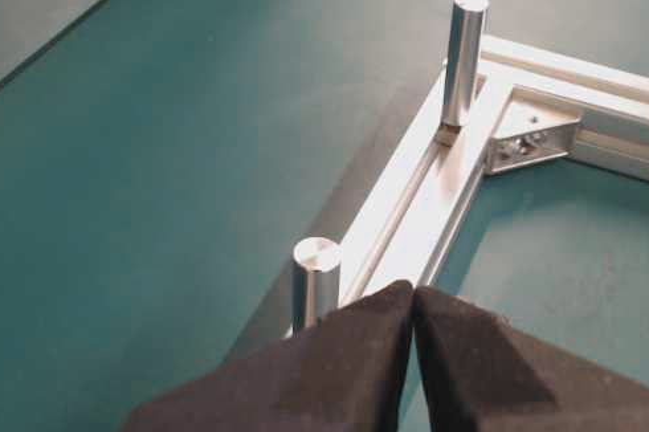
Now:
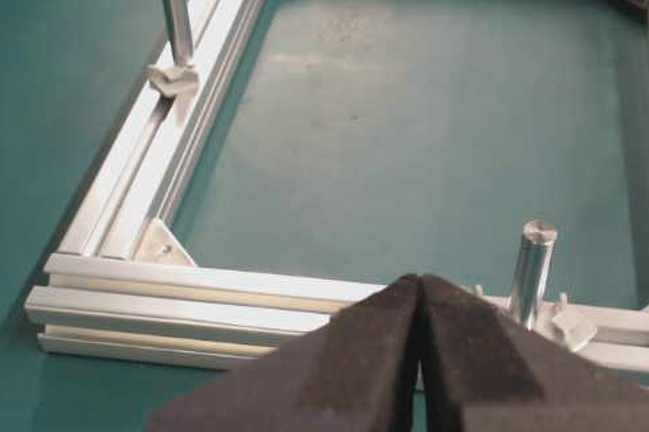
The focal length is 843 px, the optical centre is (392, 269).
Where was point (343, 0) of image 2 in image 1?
[593, 237]
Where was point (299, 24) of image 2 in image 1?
[517, 275]
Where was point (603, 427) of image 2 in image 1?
on the gripper
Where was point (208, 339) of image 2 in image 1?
out of view
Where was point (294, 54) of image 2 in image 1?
hidden
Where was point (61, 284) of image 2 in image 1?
out of view
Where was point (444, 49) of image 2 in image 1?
out of view
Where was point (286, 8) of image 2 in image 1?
[499, 236]
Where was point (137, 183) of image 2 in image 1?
out of view
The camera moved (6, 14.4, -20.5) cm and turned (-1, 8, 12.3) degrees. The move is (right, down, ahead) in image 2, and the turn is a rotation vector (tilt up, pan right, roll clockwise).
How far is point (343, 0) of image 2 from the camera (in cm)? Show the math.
Same point in image 1: (593, 237)
Lens distortion: small
Without the rotation = (593, 237) rotated by (1, -8, -12.3) degrees = (460, 194)
Disparity in y = 194 - 0 = 194 px
Pixels from centre = 194 - 269 = -75 px
Depth = (focal length · move down - pixels from centre · move ahead) / disparity = (843 · 14.4 - (-75) · (-20.5)) / 194 = (12139.2 - 1537.5) / 194 = 10601.7 / 194 = 54.6 cm
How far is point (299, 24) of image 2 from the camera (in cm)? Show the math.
Same point in image 1: (517, 275)
Lens distortion: small
Without the rotation = (517, 275) rotated by (1, -8, -12.3) degrees = (396, 246)
Disparity in y = 246 - 24 = 222 px
Pixels from centre = 246 - 269 = -23 px
Depth = (focal length · move down - pixels from centre · move ahead) / disparity = (843 · 14.4 - (-23) · (-20.5)) / 222 = (12139.2 - 471.5) / 222 = 11667.7 / 222 = 52.6 cm
